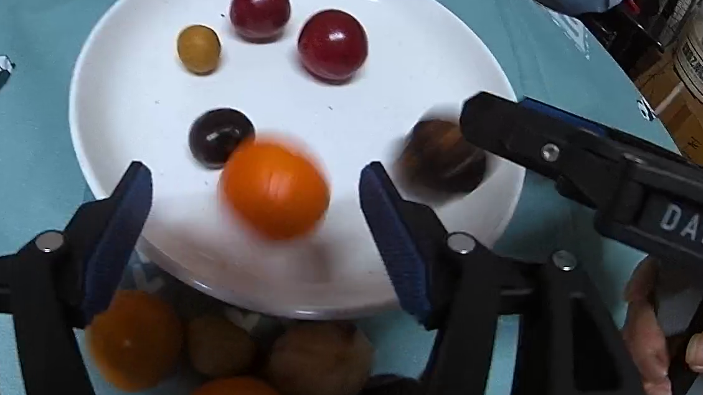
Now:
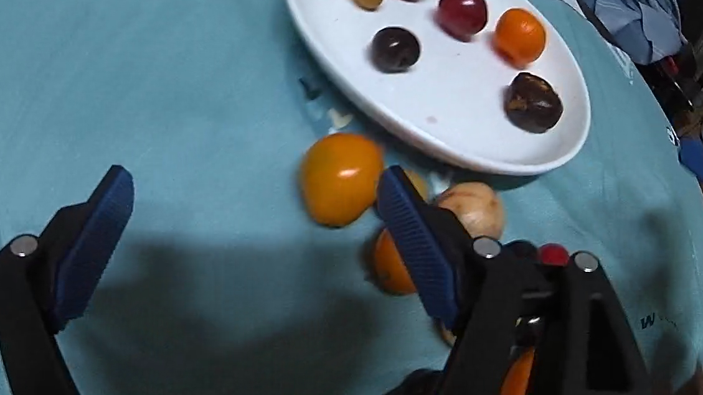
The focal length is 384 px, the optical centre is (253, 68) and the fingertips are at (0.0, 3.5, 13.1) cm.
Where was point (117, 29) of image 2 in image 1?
out of view
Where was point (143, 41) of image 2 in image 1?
out of view
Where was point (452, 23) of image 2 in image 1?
[320, 65]
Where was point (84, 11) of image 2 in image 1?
out of view
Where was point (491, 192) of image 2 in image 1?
[342, 342]
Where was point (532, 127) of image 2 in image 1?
[437, 196]
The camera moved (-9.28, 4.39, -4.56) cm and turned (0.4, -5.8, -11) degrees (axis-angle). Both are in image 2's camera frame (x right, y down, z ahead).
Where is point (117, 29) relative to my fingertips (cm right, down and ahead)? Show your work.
Match in image 1: out of view, so can't triangulate
Depth: about 22.5 cm
Right of the camera: about -8.3 cm
Down from the camera: about -2.4 cm
Offset = (right, down, depth) - fingertips = (-8.3, -2.4, 22.5) - (0.0, 3.5, 13.1) = (-8.3, -5.9, 9.4) cm
Would the fingertips close on that exact spot? no
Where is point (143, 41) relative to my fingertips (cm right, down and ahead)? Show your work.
Match in image 1: out of view, so can't triangulate
Depth: about 22.1 cm
Right of the camera: about -6.5 cm
Down from the camera: about -1.6 cm
Offset = (right, down, depth) - fingertips = (-6.5, -1.6, 22.1) - (0.0, 3.5, 13.1) = (-6.5, -5.1, 9.0) cm
Would the fingertips close on that exact spot? no
